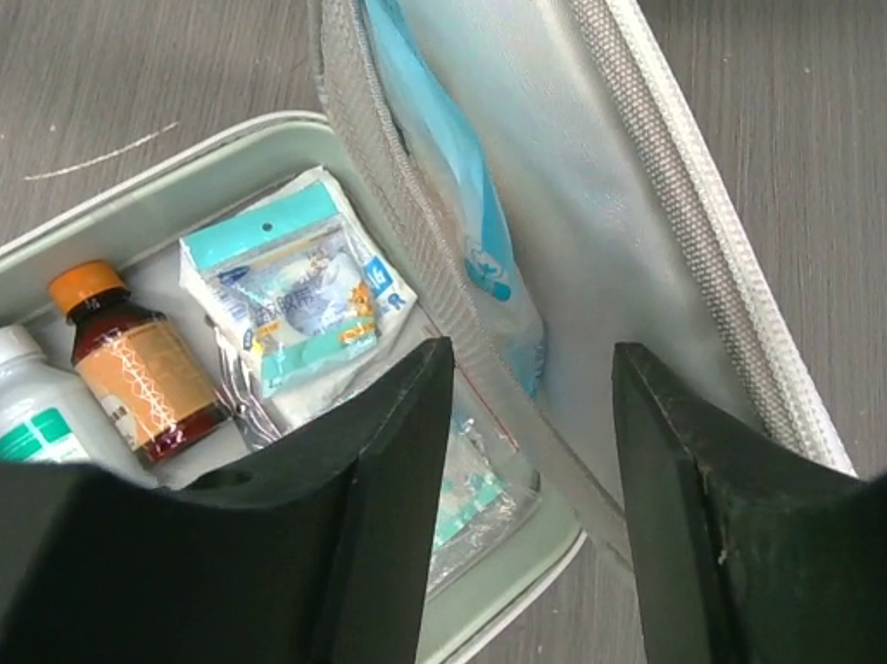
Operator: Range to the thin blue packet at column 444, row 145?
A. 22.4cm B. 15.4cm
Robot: B.
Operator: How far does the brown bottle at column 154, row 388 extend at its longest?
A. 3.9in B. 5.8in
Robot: A.
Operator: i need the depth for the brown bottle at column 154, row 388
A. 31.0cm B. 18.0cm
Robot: A.
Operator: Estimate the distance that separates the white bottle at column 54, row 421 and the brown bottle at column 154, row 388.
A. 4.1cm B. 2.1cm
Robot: A.
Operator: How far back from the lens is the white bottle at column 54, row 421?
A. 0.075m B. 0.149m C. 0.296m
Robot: C.
